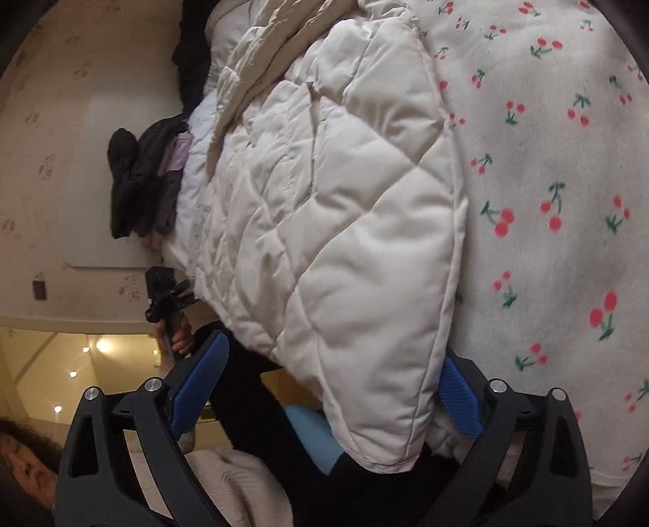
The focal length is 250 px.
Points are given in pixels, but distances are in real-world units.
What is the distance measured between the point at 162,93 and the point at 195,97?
31.9 centimetres

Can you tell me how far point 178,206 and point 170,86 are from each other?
0.795 meters

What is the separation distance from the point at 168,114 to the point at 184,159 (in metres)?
0.544

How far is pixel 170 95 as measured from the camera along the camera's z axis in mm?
817

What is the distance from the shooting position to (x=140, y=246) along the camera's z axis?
858 mm

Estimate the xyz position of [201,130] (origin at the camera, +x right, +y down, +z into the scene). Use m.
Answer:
(-0.349, -0.389, 0.571)

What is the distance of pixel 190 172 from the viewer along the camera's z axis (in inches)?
23.52

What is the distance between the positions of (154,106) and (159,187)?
2.119ft

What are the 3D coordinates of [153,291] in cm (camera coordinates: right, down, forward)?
(-33.5, 4.7, 40.5)

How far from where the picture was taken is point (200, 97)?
0.737 meters

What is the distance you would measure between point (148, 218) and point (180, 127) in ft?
0.980

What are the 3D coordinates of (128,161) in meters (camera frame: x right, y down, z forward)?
(-0.594, -0.319, 0.531)

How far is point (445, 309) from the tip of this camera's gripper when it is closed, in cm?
6.2

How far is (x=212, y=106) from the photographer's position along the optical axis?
22.55 inches

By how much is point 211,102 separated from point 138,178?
0.319 meters

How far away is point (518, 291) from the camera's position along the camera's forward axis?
0.315 feet

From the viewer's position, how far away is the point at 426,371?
0.346ft

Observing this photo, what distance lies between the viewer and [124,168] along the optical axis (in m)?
0.532

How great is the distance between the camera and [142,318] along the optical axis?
901 millimetres
